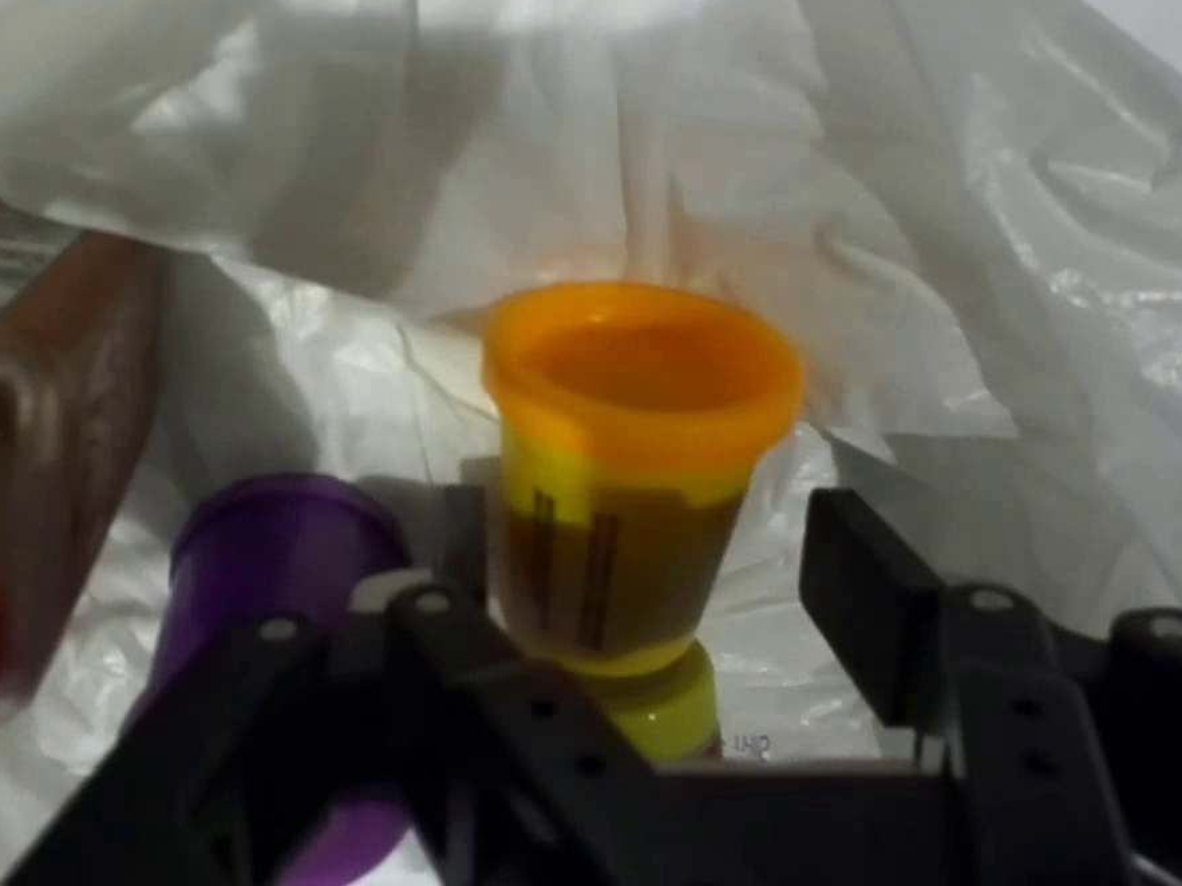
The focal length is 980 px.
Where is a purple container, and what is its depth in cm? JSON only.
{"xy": [291, 536], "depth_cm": 16.5}
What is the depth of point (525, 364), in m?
0.148
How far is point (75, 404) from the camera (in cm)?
11.1
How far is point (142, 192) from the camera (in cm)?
14.0
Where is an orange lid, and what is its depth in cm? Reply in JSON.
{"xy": [643, 375], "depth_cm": 15.1}
